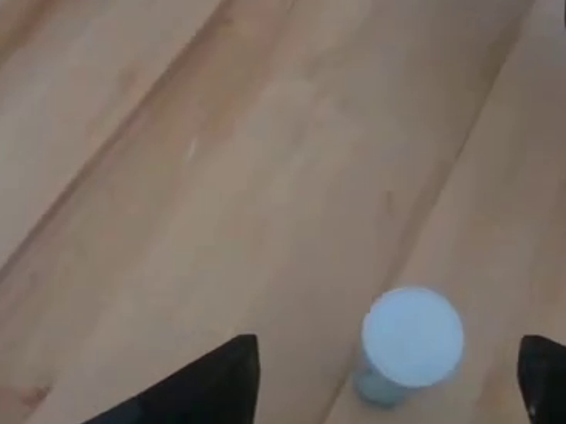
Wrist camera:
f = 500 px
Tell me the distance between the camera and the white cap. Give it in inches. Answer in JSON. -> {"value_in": 5.6}
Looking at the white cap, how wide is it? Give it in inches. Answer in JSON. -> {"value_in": 1.1}
